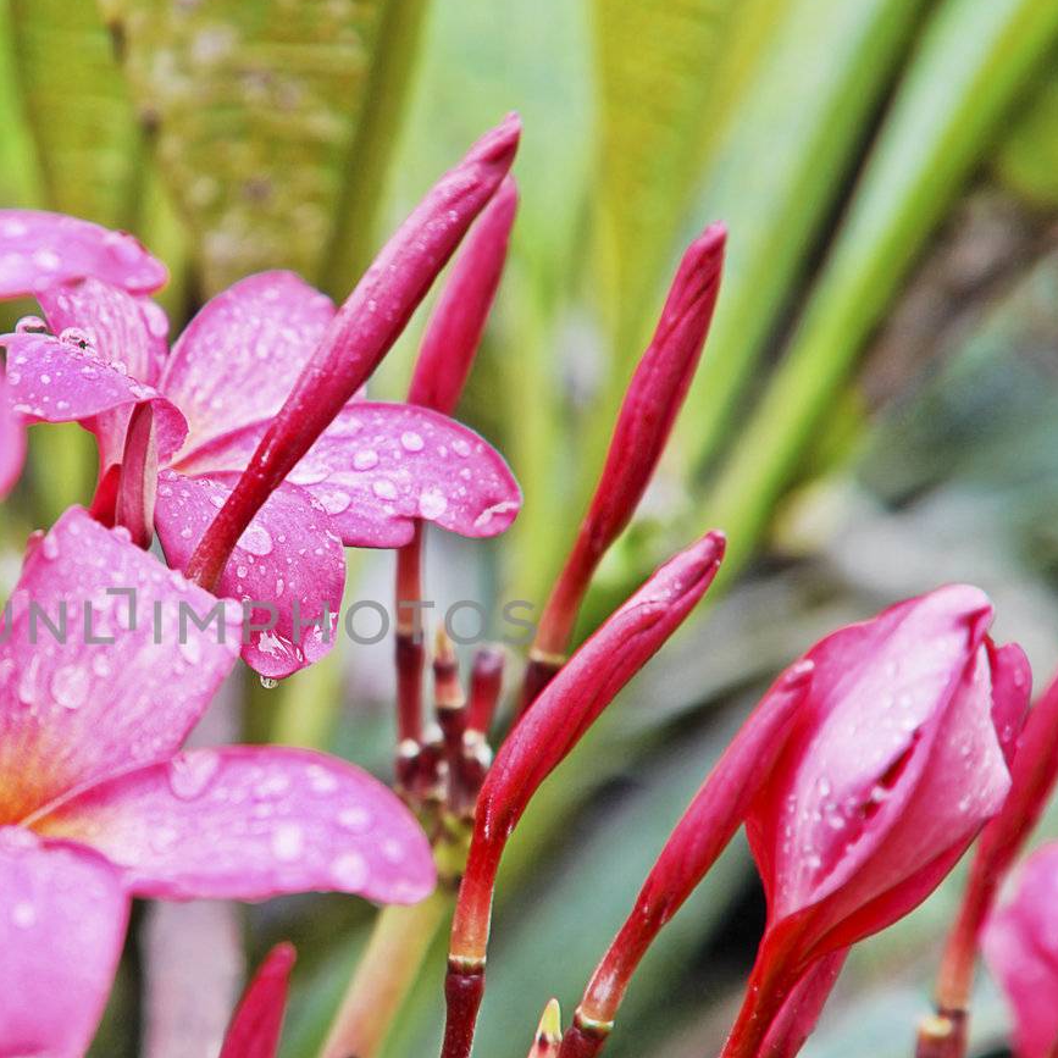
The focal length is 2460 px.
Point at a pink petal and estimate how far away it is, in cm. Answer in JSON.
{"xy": [250, 827], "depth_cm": 21.4}
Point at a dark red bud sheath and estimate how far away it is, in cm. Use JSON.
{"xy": [361, 337], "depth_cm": 24.1}
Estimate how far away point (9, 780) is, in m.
0.22
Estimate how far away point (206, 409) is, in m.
0.27
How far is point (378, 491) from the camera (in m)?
0.26
